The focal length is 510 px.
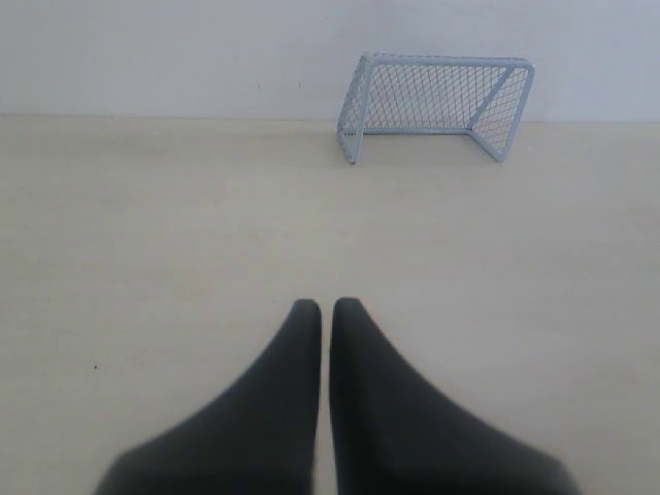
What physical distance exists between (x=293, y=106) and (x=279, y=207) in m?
0.221

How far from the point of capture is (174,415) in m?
0.301

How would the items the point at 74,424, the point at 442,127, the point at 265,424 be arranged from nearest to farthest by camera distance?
the point at 265,424 < the point at 74,424 < the point at 442,127

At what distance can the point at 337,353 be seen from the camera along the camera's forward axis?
0.098 metres

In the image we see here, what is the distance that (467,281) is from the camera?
0.430m

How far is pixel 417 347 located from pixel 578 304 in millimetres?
153

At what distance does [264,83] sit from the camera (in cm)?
64.4

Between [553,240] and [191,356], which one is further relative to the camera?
[553,240]

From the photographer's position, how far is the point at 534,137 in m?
0.712

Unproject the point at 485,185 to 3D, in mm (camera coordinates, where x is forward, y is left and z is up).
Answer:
(581, -179, 45)

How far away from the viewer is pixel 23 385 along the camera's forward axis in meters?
0.310

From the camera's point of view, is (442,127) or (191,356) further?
(442,127)

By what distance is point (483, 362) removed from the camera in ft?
1.168

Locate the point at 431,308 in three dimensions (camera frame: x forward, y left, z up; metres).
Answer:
(0.398, -0.081, -0.066)

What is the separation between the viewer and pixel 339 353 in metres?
0.095

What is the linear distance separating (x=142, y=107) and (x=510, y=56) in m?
0.484

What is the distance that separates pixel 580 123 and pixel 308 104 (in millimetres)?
419

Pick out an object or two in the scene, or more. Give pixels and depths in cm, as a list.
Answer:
- goal [439,102]: 67.6 cm
